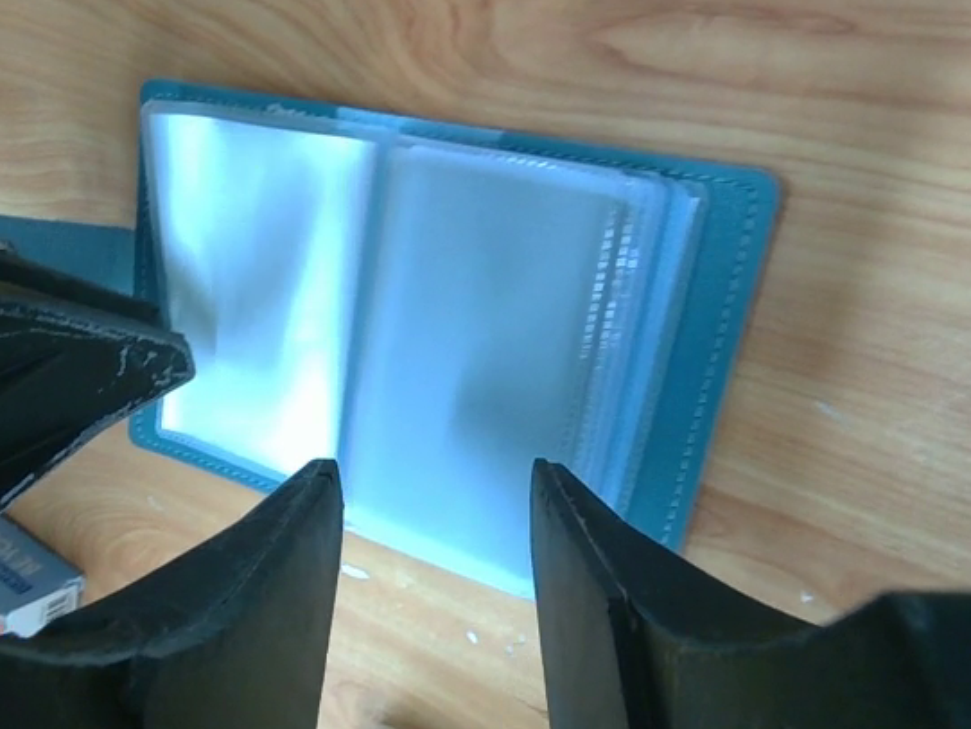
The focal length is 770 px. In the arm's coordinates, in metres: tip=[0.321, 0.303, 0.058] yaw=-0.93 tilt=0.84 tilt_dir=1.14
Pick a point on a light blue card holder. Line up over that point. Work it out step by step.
Light blue card holder: pixel (454, 295)
Going straight down, the gripper lands at: (471, 450)
Gap right in the image ≈ -0.003 m
Gap up in the image ≈ 0.035 m
Image right, in the arm's axes = (cos(yaw), sin(yaw)) = (cos(-0.93), sin(-0.93)) = (0.598, -0.802)
Image up, in the arm's axes = (-sin(yaw), cos(yaw)) = (0.802, 0.598)
Move = gap right × image right + gap up × image up = -0.003 × (0.598, -0.802) + 0.035 × (0.802, 0.598) = (0.026, 0.023) m
Target = tip + move = (0.321, 0.303) + (0.026, 0.023) = (0.347, 0.326) m
Distance to move = √(0.026² + 0.023²) = 0.035 m
Lined up already (within 0.02 m)? 0.035 ≥ 0.02, so no
